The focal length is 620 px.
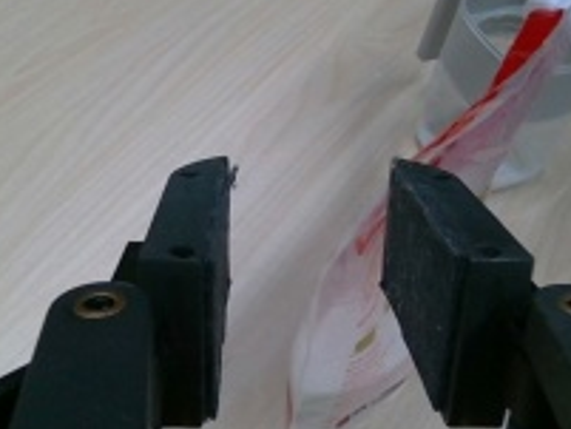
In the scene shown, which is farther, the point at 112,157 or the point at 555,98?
the point at 112,157

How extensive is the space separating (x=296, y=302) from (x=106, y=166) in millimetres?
149

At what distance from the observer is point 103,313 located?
0.237ft

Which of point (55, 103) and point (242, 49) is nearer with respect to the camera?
point (55, 103)

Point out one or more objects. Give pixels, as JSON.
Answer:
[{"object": "pouch", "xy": [347, 342]}, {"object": "clear plastic jar", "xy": [453, 98]}]

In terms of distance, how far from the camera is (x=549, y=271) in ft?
1.184

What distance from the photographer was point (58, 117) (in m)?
0.405

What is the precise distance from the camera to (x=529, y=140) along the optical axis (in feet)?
1.180

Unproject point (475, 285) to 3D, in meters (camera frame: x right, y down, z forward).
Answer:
(0.024, 0.009, 0.078)

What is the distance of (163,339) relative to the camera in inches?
3.24

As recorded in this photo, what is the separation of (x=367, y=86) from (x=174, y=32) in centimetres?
15.1

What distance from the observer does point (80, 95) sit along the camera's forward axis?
16.44 inches

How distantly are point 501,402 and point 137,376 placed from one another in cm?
4.9

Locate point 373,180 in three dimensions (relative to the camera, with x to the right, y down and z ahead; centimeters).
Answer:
(5.5, -2.2, 39.3)

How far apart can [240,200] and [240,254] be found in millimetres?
39

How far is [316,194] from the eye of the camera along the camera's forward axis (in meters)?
0.383

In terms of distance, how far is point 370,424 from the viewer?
0.990 feet

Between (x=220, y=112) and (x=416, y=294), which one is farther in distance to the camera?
(x=220, y=112)
